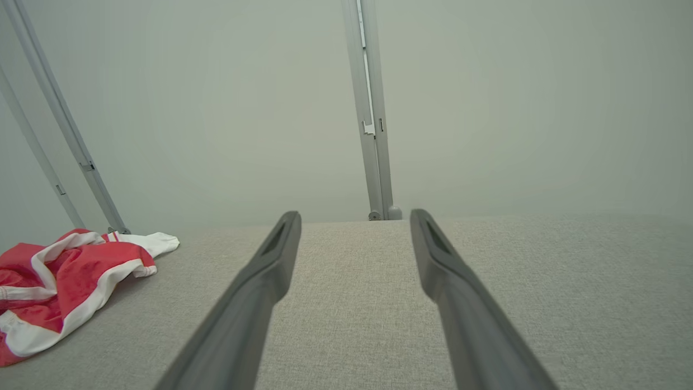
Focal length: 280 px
1. What's the as-the-crow-flies distance from pixel [177, 333] to pixel [198, 343]? Give it in centimetres.
32.5 cm
2. how far away is pixel [198, 343] from the camera in this shot
Give it in centimetres.
5.9 cm
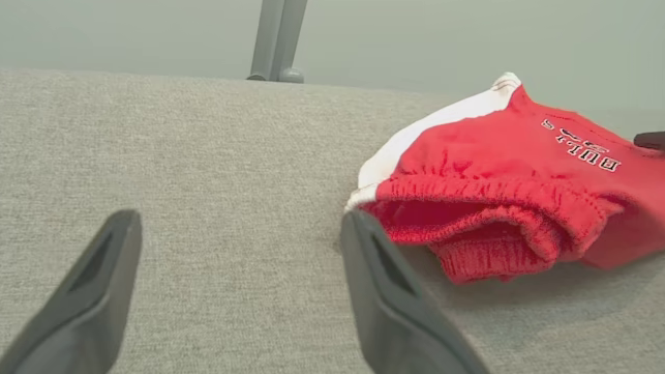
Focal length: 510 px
3. What's the as-the-crow-flies distance from pixel [628, 269] to pixel [482, 224]? Give it in centimetres.
13.6 cm
4. how far away is pixel [482, 224] from the camera in this shot
Give it in centimetres.
21.8 cm
